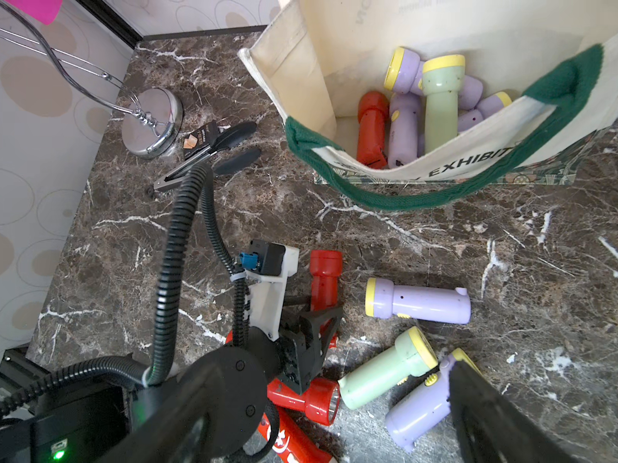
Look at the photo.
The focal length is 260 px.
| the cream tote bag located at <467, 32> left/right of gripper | right |
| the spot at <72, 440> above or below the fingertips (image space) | below |
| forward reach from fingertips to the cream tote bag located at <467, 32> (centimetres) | 31.0 |
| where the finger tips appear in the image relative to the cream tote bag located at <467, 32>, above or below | below |
